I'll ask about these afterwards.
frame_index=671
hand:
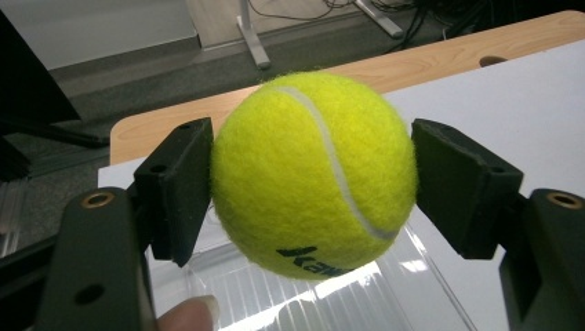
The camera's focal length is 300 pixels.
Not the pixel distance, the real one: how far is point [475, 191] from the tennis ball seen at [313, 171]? 44 mm.
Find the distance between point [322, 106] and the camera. 69 mm.
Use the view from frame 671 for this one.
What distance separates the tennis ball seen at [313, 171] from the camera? 65 mm.
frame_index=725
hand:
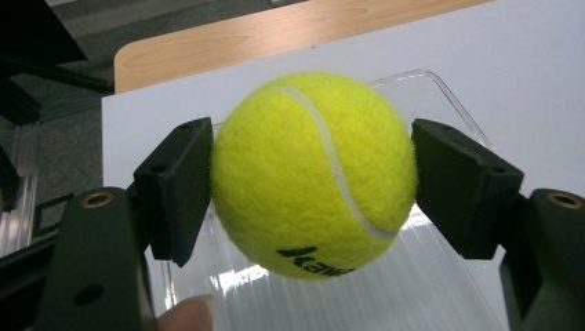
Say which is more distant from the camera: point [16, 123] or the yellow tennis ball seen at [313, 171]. Point [16, 123].
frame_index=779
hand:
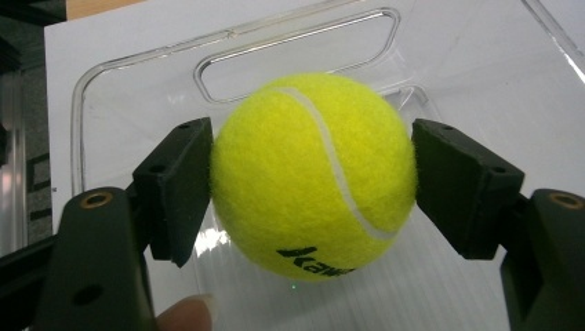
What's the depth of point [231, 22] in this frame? 203 mm.
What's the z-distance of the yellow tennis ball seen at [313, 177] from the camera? 66 mm.
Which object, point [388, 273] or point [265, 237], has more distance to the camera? Point [388, 273].
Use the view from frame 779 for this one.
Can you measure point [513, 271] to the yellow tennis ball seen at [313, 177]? 53 mm.
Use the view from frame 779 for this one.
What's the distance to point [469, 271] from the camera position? 137 mm.
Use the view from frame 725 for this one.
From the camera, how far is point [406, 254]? 187 mm.
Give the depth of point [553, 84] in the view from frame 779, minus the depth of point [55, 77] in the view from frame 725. -850 mm.
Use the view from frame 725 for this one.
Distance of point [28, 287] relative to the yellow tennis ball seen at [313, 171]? 65 mm.
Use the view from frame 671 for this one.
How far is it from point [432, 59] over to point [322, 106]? 469 mm.
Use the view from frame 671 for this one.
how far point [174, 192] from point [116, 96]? 1632 mm.
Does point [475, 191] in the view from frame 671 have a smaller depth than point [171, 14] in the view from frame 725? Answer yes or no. Yes.
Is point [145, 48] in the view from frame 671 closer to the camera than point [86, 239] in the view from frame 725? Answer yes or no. No.
